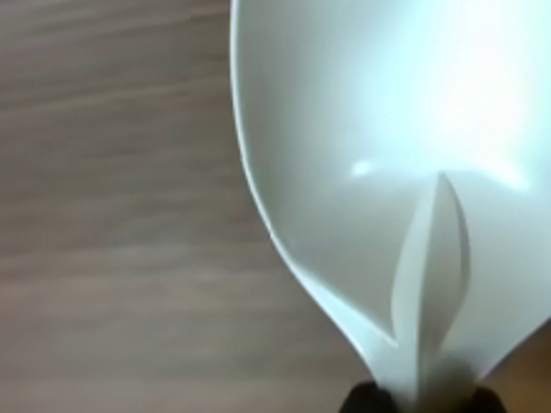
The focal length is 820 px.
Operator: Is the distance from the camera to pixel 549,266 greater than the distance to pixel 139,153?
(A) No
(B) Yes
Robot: (A) No
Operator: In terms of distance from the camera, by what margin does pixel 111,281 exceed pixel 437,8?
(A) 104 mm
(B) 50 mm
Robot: (B) 50 mm
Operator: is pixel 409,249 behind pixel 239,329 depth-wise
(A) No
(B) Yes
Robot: (A) No
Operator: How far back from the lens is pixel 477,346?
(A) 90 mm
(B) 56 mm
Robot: (A) 90 mm
